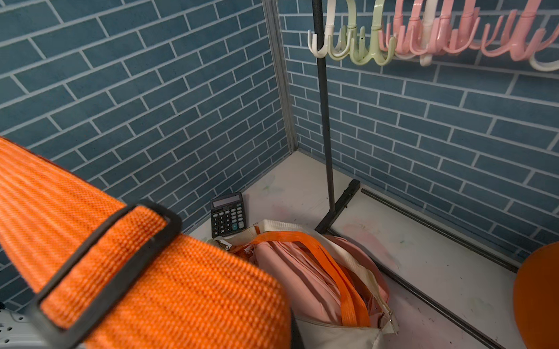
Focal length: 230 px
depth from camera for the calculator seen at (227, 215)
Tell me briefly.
Approximately 30.8 inches.
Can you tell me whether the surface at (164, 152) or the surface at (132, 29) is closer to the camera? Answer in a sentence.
The surface at (132, 29) is the nearer one.
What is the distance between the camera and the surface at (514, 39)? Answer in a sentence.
I'd estimate 10.4 inches.
